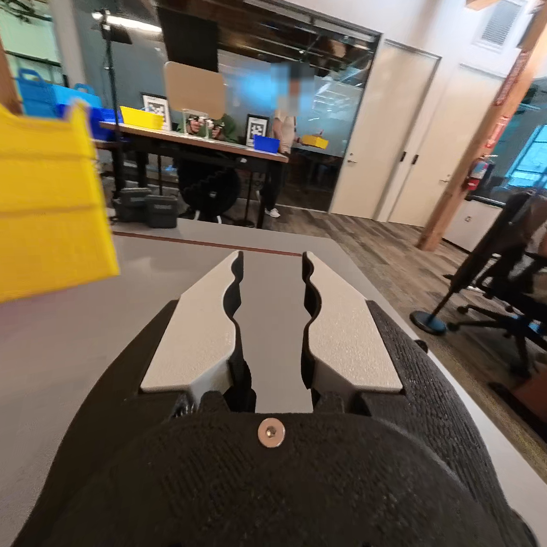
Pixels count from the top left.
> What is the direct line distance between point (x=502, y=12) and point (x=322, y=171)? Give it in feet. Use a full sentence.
Measured in 3D, the distance from point (x=502, y=12) to point (x=322, y=171) is 9.6 feet.
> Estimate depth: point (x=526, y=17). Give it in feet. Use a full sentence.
Relative to the camera, point (x=526, y=17) sits at a depth of 10.1 feet.
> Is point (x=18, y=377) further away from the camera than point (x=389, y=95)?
no
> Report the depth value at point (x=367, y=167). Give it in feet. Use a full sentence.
The camera sees point (x=367, y=167) at a depth of 12.9 feet.
